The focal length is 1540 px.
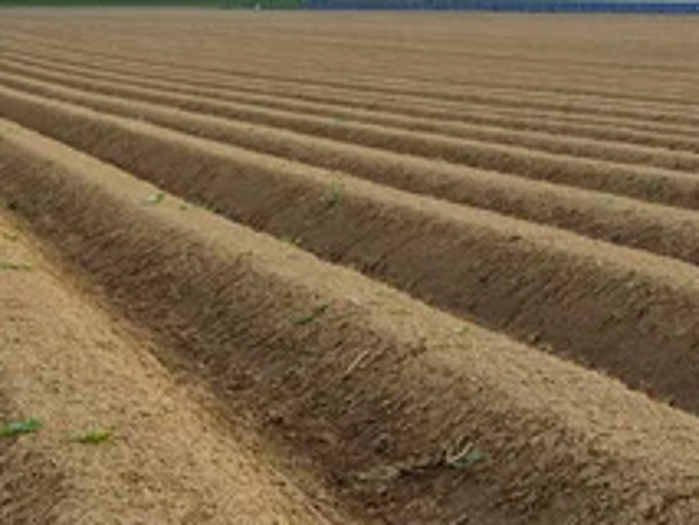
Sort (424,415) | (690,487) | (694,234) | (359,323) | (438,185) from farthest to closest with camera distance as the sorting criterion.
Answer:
(438,185)
(694,234)
(359,323)
(424,415)
(690,487)

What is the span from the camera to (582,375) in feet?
33.9

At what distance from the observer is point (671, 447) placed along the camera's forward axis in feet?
27.8

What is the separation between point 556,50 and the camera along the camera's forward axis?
59767 millimetres

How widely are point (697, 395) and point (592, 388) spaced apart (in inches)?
50.2

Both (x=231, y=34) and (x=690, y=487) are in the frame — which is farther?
(x=231, y=34)

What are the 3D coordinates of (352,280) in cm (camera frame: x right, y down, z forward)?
(4, 17, 1399)

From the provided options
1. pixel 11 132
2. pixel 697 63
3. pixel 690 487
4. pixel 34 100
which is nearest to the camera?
pixel 690 487

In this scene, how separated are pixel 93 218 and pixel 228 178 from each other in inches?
131

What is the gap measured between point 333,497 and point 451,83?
1290 inches

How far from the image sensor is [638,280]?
501 inches

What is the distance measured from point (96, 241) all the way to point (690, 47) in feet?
156

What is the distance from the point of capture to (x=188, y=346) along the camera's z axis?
42.9 ft

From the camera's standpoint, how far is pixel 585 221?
1658 cm

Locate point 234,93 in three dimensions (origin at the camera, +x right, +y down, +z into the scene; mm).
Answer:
(-2696, -4016, 38187)

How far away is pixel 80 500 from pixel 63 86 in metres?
33.7

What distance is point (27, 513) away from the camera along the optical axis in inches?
308

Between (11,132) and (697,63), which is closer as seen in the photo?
(11,132)

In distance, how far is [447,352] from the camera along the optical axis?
1093 cm

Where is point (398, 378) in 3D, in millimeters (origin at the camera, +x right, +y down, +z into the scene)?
(341, 807, 10693)

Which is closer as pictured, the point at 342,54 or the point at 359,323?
the point at 359,323

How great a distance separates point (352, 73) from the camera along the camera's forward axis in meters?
46.7

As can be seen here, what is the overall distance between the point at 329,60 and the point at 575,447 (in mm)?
46151
